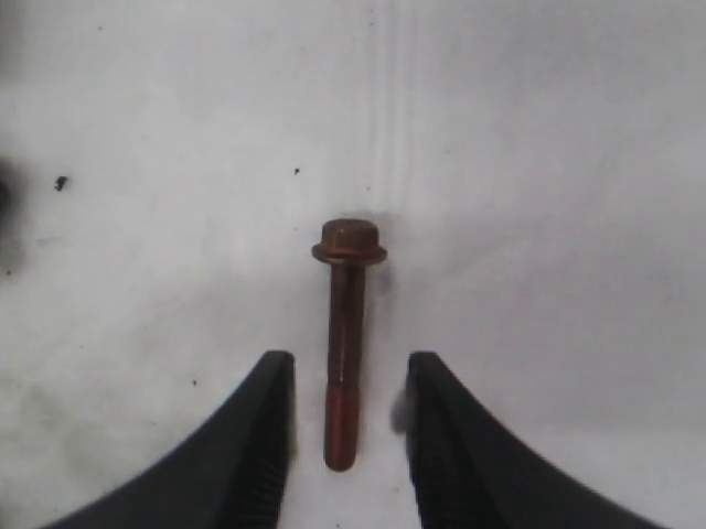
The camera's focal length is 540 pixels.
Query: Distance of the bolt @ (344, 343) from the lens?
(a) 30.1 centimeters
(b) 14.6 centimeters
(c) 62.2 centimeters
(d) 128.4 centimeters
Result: (b)
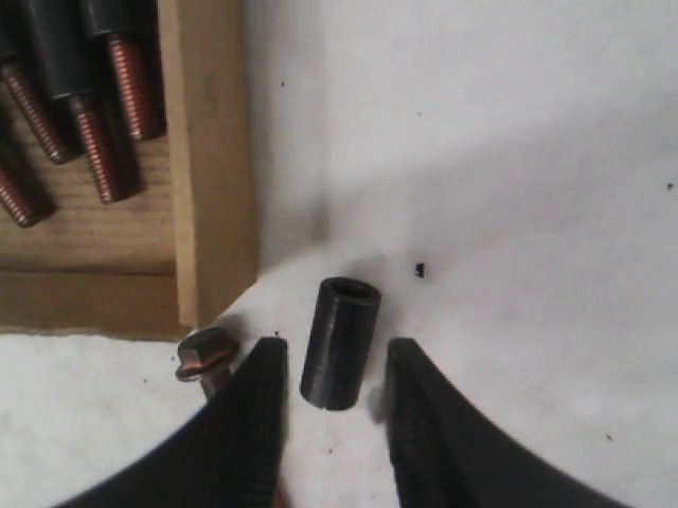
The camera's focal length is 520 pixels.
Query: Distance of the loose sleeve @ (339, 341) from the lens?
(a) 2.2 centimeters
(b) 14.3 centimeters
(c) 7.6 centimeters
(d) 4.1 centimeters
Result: (b)
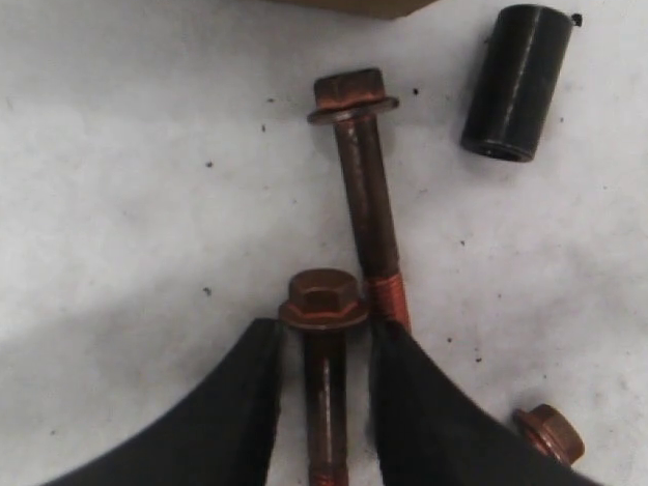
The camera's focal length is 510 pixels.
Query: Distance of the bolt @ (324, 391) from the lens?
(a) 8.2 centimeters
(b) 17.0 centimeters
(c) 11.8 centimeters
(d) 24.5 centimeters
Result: (c)
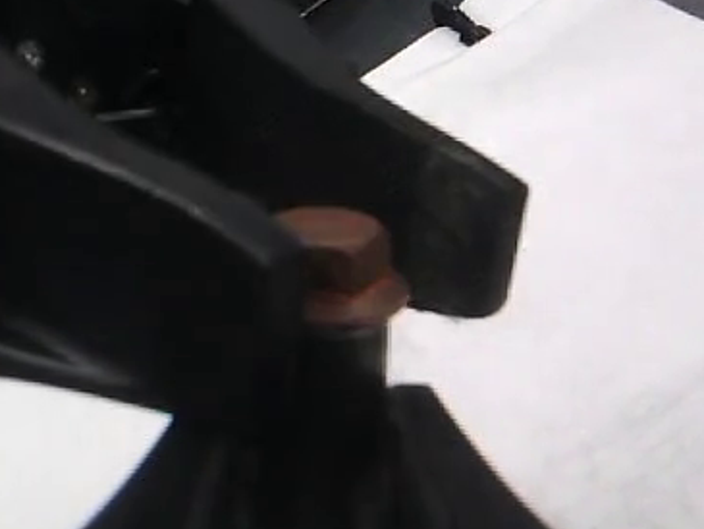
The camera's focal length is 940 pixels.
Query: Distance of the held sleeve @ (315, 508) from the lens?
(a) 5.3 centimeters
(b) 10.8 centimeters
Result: (b)
